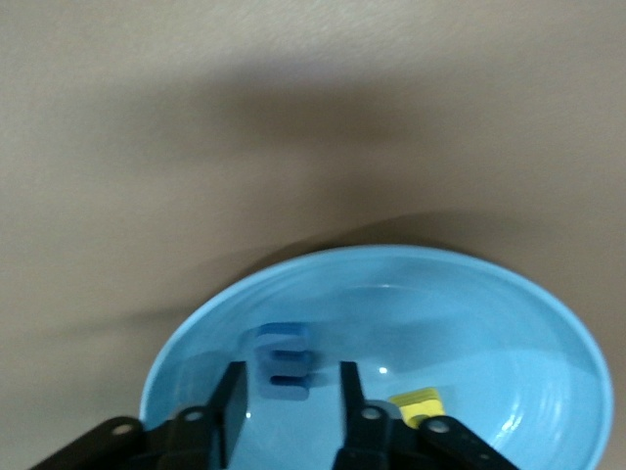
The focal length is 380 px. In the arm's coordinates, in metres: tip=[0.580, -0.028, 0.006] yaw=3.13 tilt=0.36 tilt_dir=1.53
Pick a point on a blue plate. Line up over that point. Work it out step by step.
Blue plate: at (509, 294)
Where the gripper would land: (292, 378)
Error right in the image ≈ 0.084 m
Error up in the image ≈ 0.045 m
Image right, in the arm's axes = (cos(yaw), sin(yaw)) = (cos(3.13), sin(3.13)) = (-1.000, 0.012)
Image up, in the arm's axes = (-sin(yaw), cos(yaw)) = (-0.012, -1.000)
Move = error right × image right + error up × image up = 0.084 × (-1.000, 0.012) + 0.045 × (-0.012, -1.000) = (-0.085, -0.044) m
Goal = tip + move = (0.580, -0.028) + (-0.085, -0.044) = (0.495, -0.072) m
Length of the move = √((-0.085)² + (-0.044)²) = 0.096 m
Lined up to begin with (within 0.02 m)? 0.096 ≥ 0.02, so no
